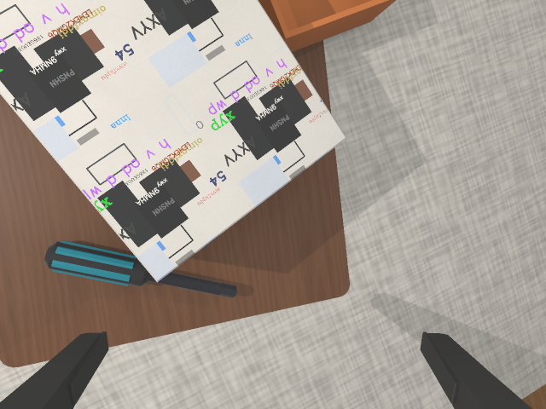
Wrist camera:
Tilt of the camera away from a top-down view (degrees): 15
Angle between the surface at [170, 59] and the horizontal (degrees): 0
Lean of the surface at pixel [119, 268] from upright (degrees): 84
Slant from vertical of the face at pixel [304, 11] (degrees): 90
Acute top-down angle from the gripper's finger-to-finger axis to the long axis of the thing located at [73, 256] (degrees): 15
